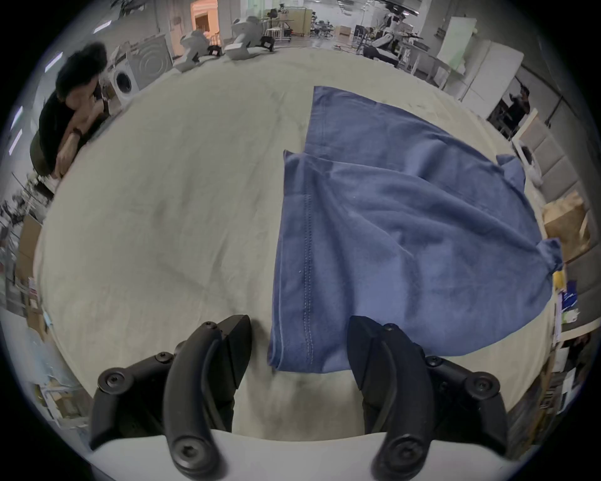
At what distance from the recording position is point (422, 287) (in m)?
0.147

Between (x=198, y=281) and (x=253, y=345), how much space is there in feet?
0.216

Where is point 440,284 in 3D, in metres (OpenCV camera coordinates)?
(0.149, 0.045, 0.147)

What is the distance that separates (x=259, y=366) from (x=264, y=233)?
0.318ft

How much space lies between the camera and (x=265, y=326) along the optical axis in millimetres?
113

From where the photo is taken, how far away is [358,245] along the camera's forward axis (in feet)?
0.514

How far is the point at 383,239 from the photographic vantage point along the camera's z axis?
0.156 metres

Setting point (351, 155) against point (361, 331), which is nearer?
point (361, 331)

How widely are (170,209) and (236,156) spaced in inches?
3.17

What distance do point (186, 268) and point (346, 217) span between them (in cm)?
14.4

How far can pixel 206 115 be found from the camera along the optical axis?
187mm

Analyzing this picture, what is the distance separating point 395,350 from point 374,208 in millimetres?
135

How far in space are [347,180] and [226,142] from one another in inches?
5.35

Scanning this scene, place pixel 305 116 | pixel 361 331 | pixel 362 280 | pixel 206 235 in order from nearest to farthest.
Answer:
pixel 361 331 < pixel 206 235 < pixel 362 280 < pixel 305 116

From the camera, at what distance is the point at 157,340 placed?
0.093 meters

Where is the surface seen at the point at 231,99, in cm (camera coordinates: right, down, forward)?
(-10.7, -22.1, 20.5)

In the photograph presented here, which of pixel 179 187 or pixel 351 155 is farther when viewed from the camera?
pixel 351 155

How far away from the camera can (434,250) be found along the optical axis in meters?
0.158

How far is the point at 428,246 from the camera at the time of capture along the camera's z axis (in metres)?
0.160

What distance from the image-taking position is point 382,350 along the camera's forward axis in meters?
0.074

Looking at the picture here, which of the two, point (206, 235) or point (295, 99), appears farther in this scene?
point (295, 99)

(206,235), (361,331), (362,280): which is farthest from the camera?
(362,280)

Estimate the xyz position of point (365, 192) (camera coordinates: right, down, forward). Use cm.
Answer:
(6.8, -5.1, 17.2)
